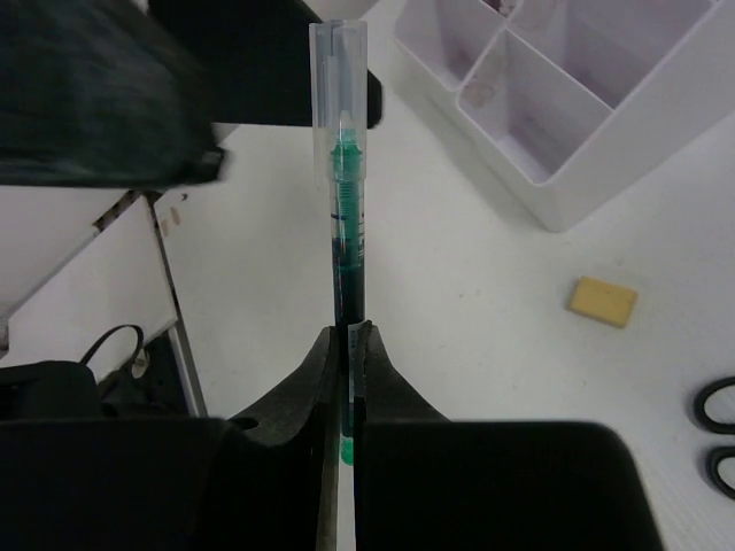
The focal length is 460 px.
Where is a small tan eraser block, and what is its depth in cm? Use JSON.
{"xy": [609, 303], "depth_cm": 27.0}
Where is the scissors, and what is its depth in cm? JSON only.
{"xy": [718, 454], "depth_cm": 23.0}
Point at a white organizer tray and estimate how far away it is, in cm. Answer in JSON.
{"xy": [575, 94], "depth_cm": 24.2}
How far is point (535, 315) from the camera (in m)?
0.298
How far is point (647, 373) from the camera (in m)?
0.259
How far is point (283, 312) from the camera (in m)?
0.398
